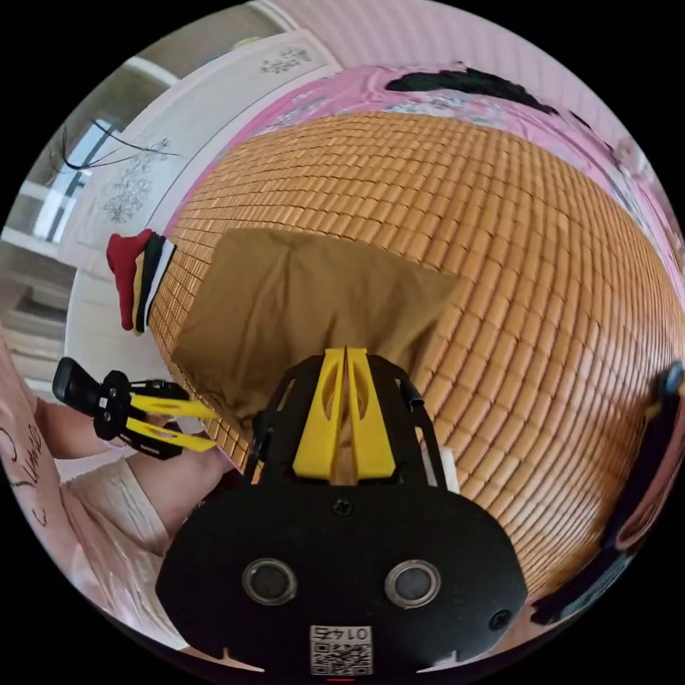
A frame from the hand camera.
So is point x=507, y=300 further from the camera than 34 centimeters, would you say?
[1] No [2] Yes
[1]
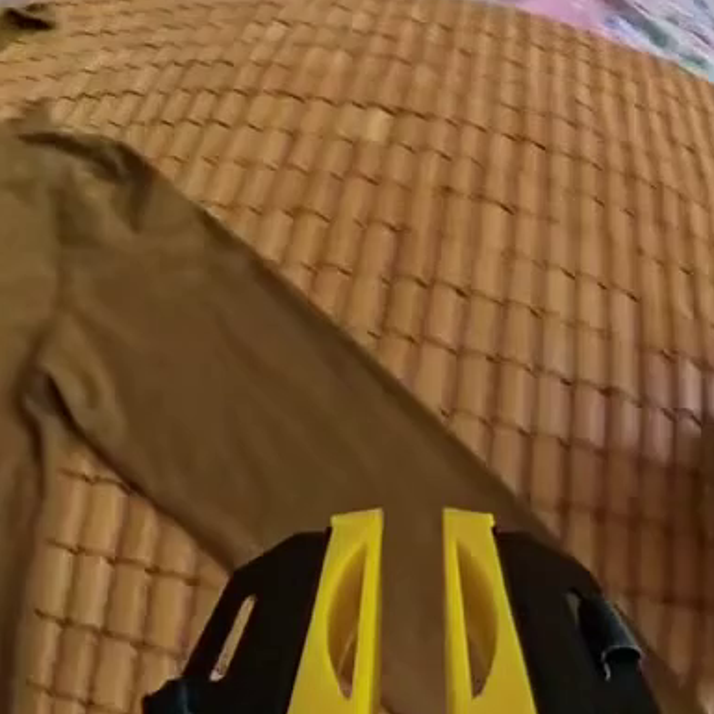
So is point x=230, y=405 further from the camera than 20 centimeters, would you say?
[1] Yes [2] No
[1]
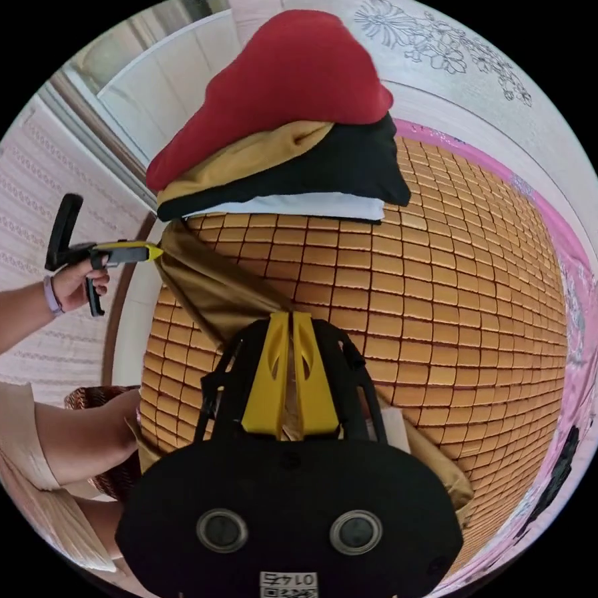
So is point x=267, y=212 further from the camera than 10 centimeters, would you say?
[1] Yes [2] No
[1]
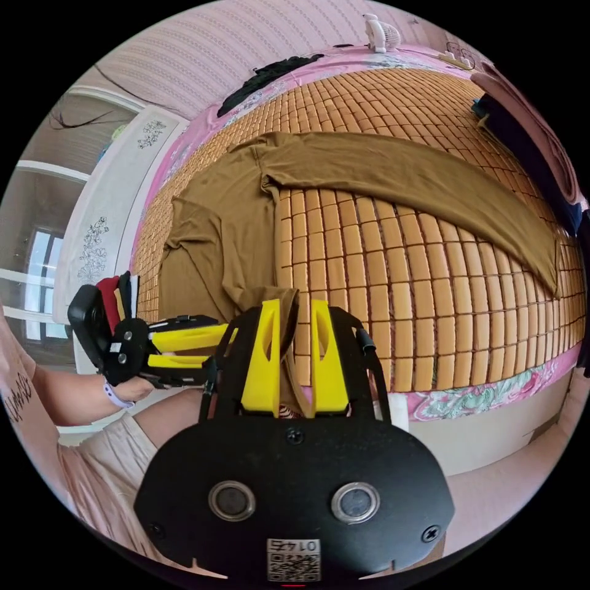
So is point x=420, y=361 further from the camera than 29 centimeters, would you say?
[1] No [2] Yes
[1]
